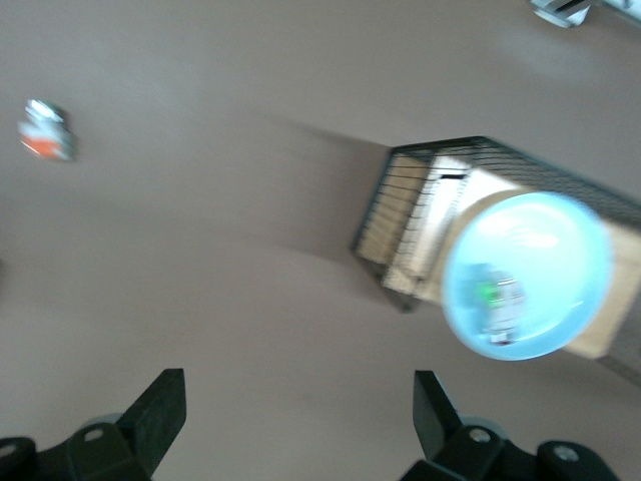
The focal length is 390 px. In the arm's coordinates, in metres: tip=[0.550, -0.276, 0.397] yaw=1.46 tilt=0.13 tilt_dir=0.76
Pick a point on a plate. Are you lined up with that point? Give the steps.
Plate: pixel (547, 252)
Spot straight below the gripper: (288, 241)
Offset right in the image ≈ 0.282 m
Offset up in the image ≈ 0.004 m
Image right, in the arm's axes = (cos(yaw), sin(yaw)) = (cos(1.46), sin(1.46)) = (0.111, 0.994)
Image up, in the arm's axes = (-sin(yaw), cos(yaw)) = (-0.994, 0.111)
Move = offset right × image right + offset up × image up = 0.282 × (0.111, 0.994) + 0.004 × (-0.994, 0.111) = (0.027, 0.281) m
Goal = tip + move = (0.550, -0.276) + (0.027, 0.281) = (0.577, 0.005) m
Distance to move = √(0.027² + 0.281²) = 0.282 m
Lined up (within 0.02 m)? 0.282 ≥ 0.02, so no
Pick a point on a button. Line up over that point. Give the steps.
Button: pixel (498, 306)
Spot straight below the gripper: (288, 241)
Offset right in the image ≈ 0.211 m
Offset up in the image ≈ -0.045 m
Image right, in the arm's axes = (cos(yaw), sin(yaw)) = (cos(1.46), sin(1.46)) = (0.111, 0.994)
Image up, in the arm's axes = (-sin(yaw), cos(yaw)) = (-0.994, 0.111)
Move = offset right × image right + offset up × image up = 0.211 × (0.111, 0.994) + (-0.045) × (-0.994, 0.111) = (0.068, 0.205) m
Goal = tip + move = (0.550, -0.276) + (0.068, 0.205) = (0.618, -0.071) m
Distance to move = √(0.068² + 0.205²) = 0.216 m
Already lined up (within 0.02 m)? 0.216 ≥ 0.02, so no
